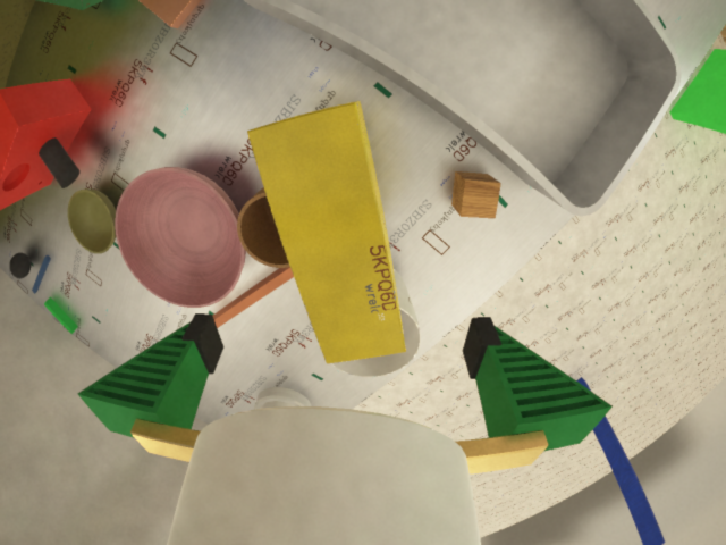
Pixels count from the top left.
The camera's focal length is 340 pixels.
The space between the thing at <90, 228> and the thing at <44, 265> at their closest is 5 inches.
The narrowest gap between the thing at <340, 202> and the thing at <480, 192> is 3 inches.
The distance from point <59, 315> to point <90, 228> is 9 inches.
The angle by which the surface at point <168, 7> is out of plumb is 90°.
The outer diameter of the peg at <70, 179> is 1 inch.
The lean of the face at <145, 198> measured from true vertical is 41°.
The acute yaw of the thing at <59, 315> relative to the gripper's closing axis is 52°.
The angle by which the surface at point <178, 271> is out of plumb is 46°.
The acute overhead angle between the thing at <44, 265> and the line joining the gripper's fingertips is 35°.
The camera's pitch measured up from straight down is 30°.
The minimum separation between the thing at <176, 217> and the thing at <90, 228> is 1 inch.
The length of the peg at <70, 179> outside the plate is 2 inches.
